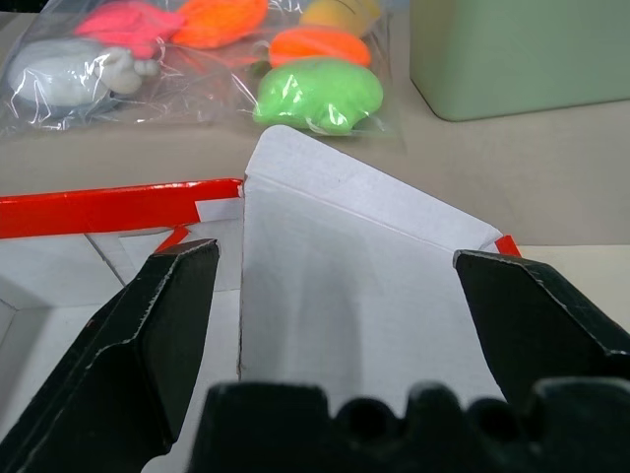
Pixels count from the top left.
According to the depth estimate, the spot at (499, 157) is two hundred eighty-eight millimetres from the camera.
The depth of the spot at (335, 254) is one hundred forty-five millimetres.
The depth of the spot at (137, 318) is sixty millimetres.
